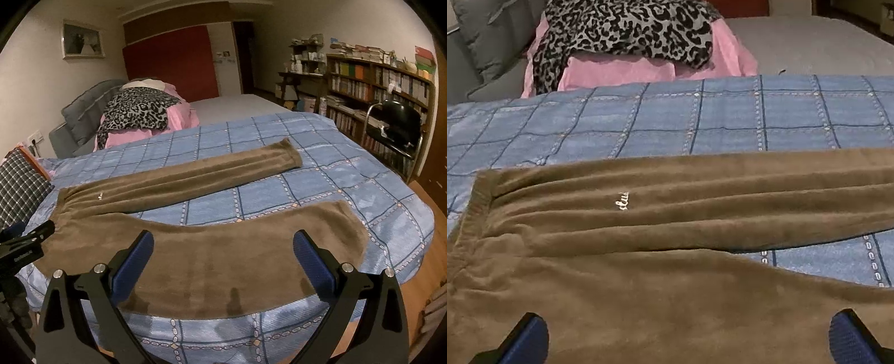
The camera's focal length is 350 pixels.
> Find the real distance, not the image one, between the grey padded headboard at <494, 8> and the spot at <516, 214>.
120.3 centimetres or so.
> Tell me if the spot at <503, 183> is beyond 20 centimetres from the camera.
Yes
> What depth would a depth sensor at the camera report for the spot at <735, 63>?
Looks like 113.7 centimetres.
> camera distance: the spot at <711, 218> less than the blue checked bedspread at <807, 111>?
Yes
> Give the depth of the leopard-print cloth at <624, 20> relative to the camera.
Roughly 109.9 centimetres.
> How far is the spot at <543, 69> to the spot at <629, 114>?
The distance is about 76.7 centimetres.
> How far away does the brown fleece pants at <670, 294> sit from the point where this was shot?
34.9 centimetres or so.
